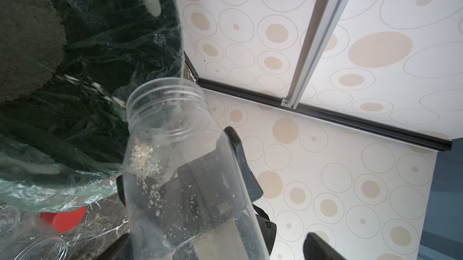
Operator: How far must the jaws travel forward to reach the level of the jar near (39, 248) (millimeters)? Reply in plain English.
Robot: The gripper's remaining advance to be level with the jar near (39, 248) is 94 mm.
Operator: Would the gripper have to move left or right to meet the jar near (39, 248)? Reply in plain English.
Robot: The lateral correction needed for the jar near (39, 248) is to the left.
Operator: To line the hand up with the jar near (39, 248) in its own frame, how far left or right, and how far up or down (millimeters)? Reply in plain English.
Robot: The alignment correction needed for the jar near (39, 248) in the gripper frame is 259 mm to the left and 149 mm down.
